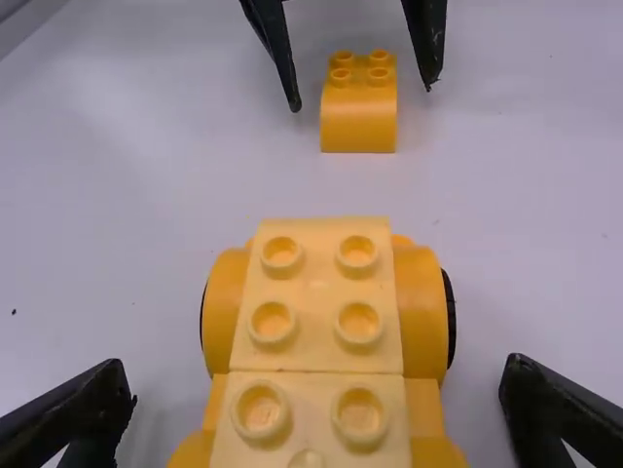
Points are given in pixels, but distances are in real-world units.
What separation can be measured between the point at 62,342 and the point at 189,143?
0.102 m

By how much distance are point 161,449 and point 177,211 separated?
0.287ft

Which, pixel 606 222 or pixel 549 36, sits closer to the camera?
pixel 606 222

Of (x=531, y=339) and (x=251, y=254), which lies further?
(x=531, y=339)

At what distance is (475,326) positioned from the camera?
0.111 metres

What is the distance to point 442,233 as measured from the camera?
0.437ft

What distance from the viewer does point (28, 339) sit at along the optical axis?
0.405 ft

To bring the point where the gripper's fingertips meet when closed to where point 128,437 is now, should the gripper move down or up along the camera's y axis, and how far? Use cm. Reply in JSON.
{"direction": "down", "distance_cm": 1.9}

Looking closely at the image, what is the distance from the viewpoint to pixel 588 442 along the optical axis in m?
0.065

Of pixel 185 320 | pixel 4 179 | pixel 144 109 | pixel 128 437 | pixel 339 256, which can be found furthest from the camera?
pixel 144 109

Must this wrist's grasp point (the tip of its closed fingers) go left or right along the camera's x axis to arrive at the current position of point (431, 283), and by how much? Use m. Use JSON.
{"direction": "right", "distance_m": 0.025}

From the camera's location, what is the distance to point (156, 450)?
9.9cm

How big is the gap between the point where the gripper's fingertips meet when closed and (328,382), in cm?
3.2

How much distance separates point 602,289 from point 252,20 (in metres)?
0.187

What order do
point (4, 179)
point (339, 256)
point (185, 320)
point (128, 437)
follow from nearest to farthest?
point (339, 256) → point (128, 437) → point (185, 320) → point (4, 179)

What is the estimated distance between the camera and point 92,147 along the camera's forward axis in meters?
0.189

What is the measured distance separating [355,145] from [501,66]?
0.099 meters

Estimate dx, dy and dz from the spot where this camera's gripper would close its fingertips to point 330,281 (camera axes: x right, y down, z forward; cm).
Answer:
(0.3, -2.6, -1.6)

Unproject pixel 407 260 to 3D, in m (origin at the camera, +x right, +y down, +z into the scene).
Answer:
(0.021, 0.005, 0.086)

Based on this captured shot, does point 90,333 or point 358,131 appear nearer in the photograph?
point 90,333

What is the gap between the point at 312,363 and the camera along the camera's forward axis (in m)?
0.067

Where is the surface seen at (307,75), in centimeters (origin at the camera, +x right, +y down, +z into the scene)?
(-0.3, -9.0, 21.0)

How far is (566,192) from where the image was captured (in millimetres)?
139

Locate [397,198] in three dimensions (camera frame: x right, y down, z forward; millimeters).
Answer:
(32, -15, 146)

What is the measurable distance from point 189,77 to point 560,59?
20.2 centimetres

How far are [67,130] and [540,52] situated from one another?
0.837 feet

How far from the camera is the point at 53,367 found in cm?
11.6
